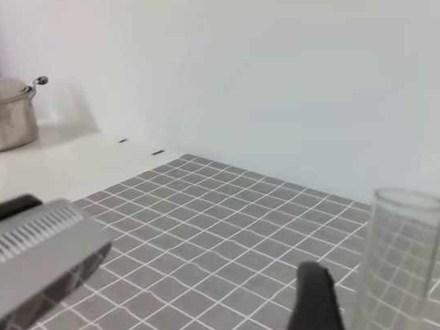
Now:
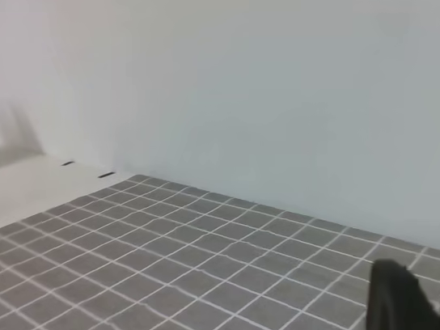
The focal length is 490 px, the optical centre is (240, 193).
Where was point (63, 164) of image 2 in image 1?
[118, 142]
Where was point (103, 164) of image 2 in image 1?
[153, 142]
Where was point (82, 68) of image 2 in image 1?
[141, 65]
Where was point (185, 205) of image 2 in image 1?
[229, 180]
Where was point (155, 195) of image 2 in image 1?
[204, 172]
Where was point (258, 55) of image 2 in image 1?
[292, 70]
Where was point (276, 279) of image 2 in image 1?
[303, 237]
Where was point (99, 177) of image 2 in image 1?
[152, 155]
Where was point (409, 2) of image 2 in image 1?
[406, 46]
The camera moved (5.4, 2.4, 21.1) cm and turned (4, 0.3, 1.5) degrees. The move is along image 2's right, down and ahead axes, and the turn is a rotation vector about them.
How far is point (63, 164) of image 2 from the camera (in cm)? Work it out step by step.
Same point in image 1: (118, 142)
Lens distortion: small
Without the rotation = (118, 142) rotated by (-4, -0.3, -1.5) degrees = (115, 180)
Shift in x = 115 - 63 = 52 px
Pixels from centre = 115 - 240 = -125 px
Depth = (focal length × move right - pixels from centre × move ahead) / shift = (490 × 5.4 - (-125) × 21.1) / 52 = (2646 - (-2637.5)) / 52 = 5283.5 / 52 = 101.6 cm
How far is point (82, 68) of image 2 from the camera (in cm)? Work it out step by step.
Same point in image 1: (141, 65)
Lens distortion: small
Without the rotation = (141, 65) rotated by (-4, -0.3, -1.5) degrees = (137, 103)
Shift in x = 137 - 82 = 55 px
Pixels from centre = 137 - 240 = -103 px
Depth = (focal length × move right - pixels from centre × move ahead) / shift = (490 × 5.4 - (-103) × 21.1) / 55 = (2646 - (-2173.3)) / 55 = 4819.3 / 55 = 87.6 cm
